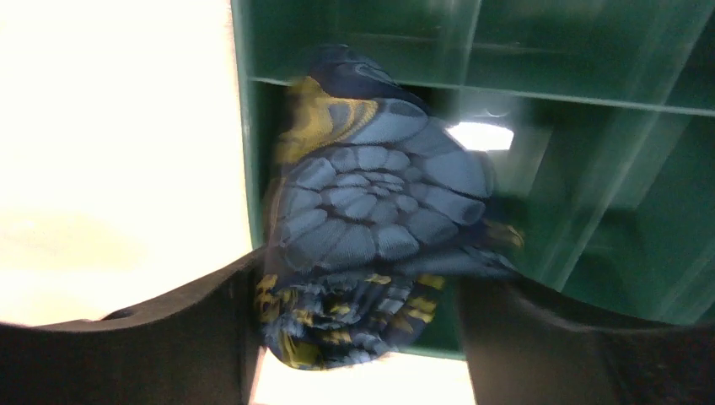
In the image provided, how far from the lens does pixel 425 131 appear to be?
0.102m

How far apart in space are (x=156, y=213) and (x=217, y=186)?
56 mm

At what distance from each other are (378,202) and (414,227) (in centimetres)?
1.2

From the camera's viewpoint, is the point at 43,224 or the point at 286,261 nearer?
the point at 286,261

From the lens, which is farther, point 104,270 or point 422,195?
point 104,270

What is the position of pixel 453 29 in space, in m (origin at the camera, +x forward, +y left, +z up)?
(0.166, -0.040, 0.082)

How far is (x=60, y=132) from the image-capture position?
0.724 ft

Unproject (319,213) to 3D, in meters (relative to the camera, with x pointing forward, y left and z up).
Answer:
(0.100, 0.012, -0.001)

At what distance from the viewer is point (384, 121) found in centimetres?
10.3

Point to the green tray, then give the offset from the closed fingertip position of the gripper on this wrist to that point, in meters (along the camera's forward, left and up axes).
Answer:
(590, 51), offset (0.014, -0.104, 0.087)

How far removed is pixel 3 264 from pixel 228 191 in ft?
0.754

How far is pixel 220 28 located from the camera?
0.582ft

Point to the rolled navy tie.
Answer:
[371,211]

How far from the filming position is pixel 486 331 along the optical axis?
0.342 ft

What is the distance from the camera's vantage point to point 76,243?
27.7cm

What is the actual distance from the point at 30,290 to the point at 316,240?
364 mm

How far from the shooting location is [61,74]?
0.654ft

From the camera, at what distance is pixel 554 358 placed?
0.067m

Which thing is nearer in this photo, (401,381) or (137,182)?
(137,182)
